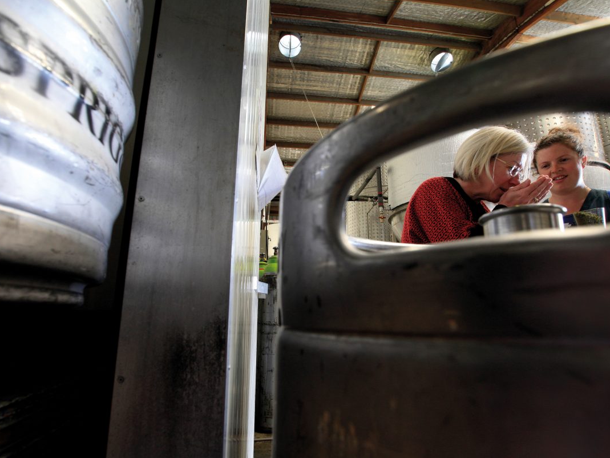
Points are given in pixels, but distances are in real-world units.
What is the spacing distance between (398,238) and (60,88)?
3816 mm

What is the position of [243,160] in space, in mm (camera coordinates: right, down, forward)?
(-159, -177, 884)

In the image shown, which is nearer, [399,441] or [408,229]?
[399,441]

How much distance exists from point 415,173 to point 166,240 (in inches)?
127

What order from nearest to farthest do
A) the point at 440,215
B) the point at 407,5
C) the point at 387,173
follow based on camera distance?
the point at 440,215, the point at 407,5, the point at 387,173

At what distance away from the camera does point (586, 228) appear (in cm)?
26

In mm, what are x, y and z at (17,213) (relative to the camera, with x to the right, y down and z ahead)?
(-306, -16, 362)

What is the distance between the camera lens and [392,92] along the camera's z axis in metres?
4.66

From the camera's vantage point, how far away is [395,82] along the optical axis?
4.45 m

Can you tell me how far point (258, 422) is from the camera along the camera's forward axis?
3206 millimetres

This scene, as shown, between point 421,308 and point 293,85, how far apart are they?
458 centimetres

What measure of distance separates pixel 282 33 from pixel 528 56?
386 centimetres

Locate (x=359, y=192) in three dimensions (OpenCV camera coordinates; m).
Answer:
(0.92, -0.60, 5.66)

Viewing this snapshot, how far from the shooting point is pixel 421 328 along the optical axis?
28 cm

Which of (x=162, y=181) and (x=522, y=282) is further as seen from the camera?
(x=162, y=181)

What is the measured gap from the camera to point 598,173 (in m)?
2.63

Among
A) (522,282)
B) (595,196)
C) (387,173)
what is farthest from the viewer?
(387,173)

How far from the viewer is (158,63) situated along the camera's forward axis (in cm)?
76

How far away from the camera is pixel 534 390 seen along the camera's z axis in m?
0.22

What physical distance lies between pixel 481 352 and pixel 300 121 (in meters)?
5.22

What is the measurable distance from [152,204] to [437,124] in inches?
23.0

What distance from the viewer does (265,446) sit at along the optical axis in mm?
2765
